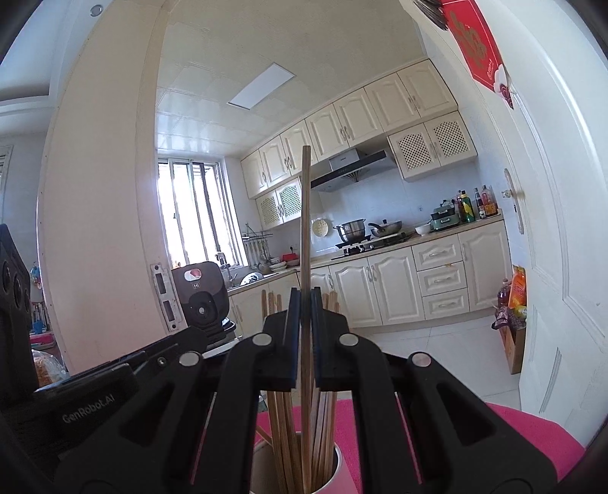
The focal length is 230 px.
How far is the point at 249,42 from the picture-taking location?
1.158m

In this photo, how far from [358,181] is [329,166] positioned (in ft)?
1.160

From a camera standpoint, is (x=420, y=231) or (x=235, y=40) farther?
(x=420, y=231)

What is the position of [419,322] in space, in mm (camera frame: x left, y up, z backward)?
(-1005, -780, -1808)

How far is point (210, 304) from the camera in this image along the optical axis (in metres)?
0.853

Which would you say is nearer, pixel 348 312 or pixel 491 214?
pixel 491 214

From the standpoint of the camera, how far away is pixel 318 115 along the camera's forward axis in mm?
2281

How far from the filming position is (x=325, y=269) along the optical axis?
7.478ft

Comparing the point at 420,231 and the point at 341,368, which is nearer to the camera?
the point at 341,368

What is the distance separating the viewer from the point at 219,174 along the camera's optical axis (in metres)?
2.845

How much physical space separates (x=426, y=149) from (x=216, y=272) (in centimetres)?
194.2

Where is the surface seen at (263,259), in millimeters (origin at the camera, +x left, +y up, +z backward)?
(544, -322, -2935)

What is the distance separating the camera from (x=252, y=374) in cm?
6.1

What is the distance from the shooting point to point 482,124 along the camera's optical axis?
3.461ft

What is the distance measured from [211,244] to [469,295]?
2.663 meters

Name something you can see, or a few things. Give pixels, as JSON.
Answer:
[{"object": "cup", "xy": [336, 473]}]

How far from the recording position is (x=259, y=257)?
9.514ft

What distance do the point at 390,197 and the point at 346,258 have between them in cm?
79.1
